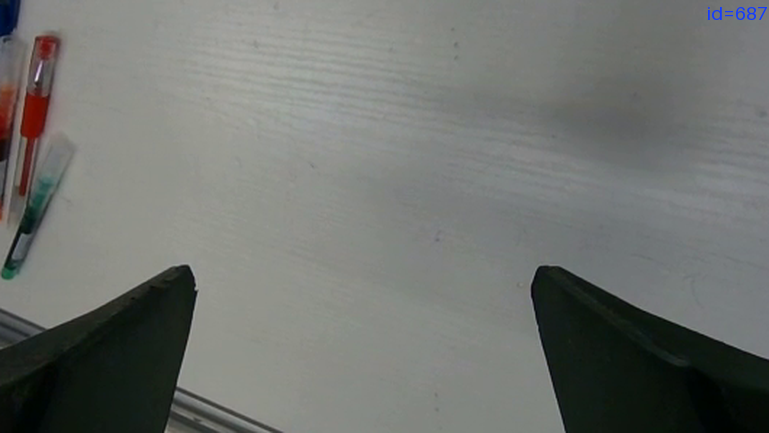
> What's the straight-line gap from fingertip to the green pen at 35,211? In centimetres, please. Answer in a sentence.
That's about 28.5 centimetres.
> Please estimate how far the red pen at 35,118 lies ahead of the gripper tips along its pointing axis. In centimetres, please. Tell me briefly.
About 16.0 centimetres.
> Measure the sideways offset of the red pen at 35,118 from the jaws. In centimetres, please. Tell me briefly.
Approximately 18.2 centimetres to the left.
